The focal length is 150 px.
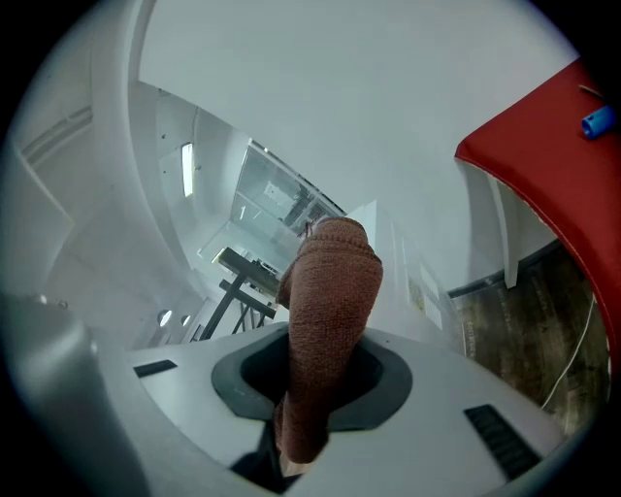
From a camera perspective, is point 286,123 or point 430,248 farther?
point 430,248

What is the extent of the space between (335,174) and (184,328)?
7102 mm

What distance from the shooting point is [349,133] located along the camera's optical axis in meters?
0.33

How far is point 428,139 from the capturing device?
26.3 centimetres

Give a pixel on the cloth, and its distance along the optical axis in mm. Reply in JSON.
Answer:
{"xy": [329, 291], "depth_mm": 72}

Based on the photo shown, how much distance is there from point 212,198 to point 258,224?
1.42m

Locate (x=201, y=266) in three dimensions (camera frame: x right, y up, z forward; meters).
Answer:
(-2.813, -0.408, 3.183)

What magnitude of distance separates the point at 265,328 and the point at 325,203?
9.201 feet

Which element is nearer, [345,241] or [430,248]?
[345,241]

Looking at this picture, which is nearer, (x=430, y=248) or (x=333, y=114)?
(x=333, y=114)

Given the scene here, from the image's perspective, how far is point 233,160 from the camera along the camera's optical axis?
98.61 inches

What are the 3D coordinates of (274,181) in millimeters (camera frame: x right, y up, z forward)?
(-768, 1381, 2715)

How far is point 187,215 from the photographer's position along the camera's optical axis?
285.7 centimetres

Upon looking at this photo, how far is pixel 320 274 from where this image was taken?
7.5 centimetres

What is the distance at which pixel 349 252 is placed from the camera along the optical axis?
81 mm

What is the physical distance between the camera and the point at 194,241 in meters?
3.38

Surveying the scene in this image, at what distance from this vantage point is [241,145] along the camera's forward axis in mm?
2231

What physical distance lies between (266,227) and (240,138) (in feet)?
7.22
